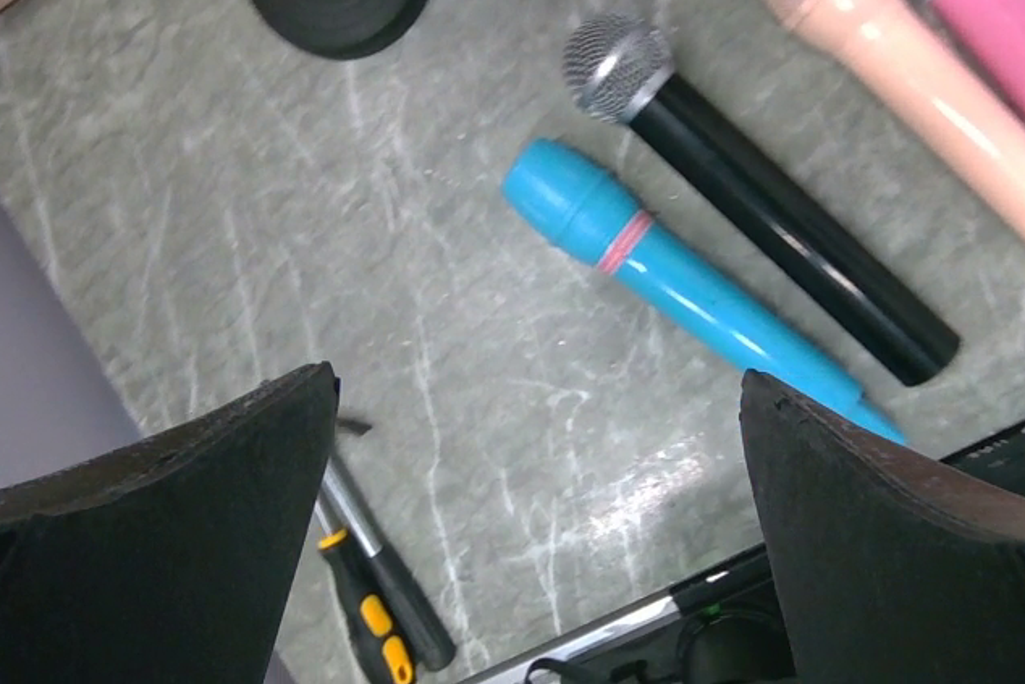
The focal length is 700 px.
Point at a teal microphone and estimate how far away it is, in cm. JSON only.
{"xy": [569, 199], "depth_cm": 33.0}
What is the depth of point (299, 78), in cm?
38.8
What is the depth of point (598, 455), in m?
0.388
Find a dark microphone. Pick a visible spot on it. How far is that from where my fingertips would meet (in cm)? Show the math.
Where the fingertips would meet: pixel (537, 384), depth ≈ 14.9 cm
Dark microphone: pixel (631, 91), depth ≈ 31.8 cm
Ahead = object depth - fingertip depth = 31.8 - 14.9 = 16.9 cm
Right of the fingertips ≈ 3.6 cm
Down from the fingertips ≈ -11.3 cm
Straight-line distance = √(ahead² + right² + down²) = √(16.9² + 3.6² + (-11.3)²) = 20.6 cm
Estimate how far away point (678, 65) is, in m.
0.354
